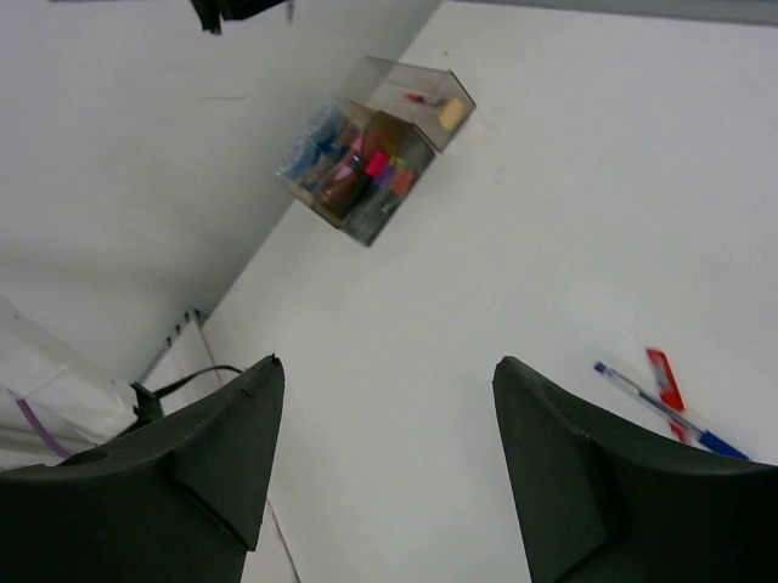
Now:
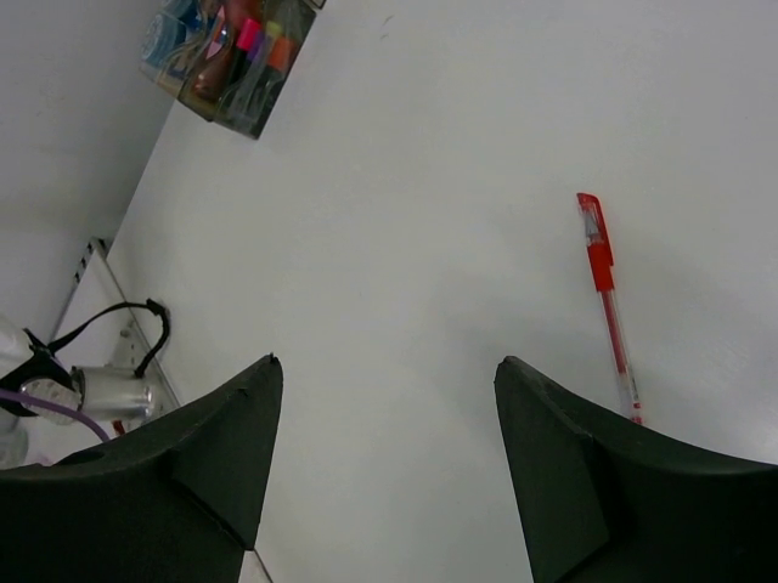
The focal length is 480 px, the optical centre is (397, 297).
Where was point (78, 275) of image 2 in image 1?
[170, 339]
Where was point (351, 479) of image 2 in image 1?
[432, 565]
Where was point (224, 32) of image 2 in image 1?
[357, 159]
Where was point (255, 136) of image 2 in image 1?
[368, 244]
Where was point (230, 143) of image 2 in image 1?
[341, 246]
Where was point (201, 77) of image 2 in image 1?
[328, 191]
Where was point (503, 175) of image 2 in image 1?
[600, 308]
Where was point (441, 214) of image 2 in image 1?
[541, 333]
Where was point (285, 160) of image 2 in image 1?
[393, 268]
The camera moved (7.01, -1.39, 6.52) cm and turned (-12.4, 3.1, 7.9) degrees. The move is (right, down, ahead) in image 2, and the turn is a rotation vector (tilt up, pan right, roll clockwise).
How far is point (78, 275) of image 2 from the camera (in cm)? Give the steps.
Match in image 1: (170, 339)
Lens distortion: small
Corrected for the turn = (170, 339) rotated by (12.4, -3.1, -7.9) degrees = (139, 268)
Shift in x = 139 - 78 = 61 px
Pixels from centre = 139 - 397 = -258 px
Depth = (focal length * move right - pixels from centre * move ahead) / shift = (480 * 7.01 - (-258) * 6.52) / 61 = (3364.8 - (-1682.16)) / 61 = 5046.96 / 61 = 82.7 cm
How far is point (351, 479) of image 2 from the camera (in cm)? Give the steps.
Match in image 1: (432, 565)
Lens distortion: small
Corrected for the turn = (432, 565) rotated by (12.4, -3.1, -7.9) degrees = (430, 436)
Shift in x = 430 - 351 = 79 px
Pixels from centre = 430 - 397 = 33 px
Depth = (focal length * move right - pixels from centre * move ahead) / shift = (480 * 7.01 - 33 * 6.52) / 79 = (3364.8 - 215.16) / 79 = 3149.64 / 79 = 39.9 cm
